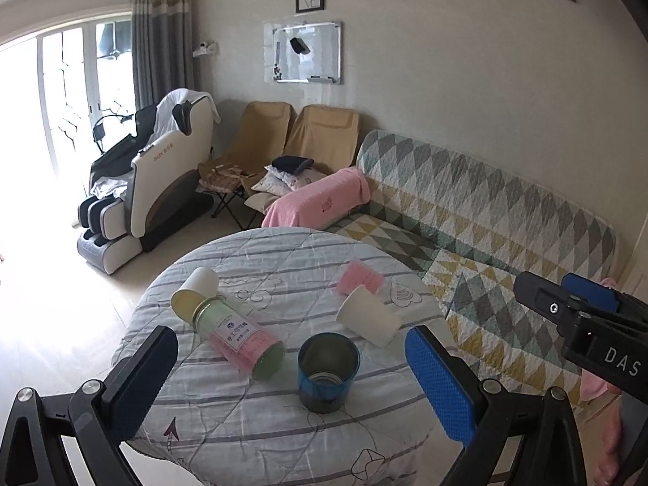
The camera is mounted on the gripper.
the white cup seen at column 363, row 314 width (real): 6.2 cm
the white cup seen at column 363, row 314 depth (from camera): 39.4 cm
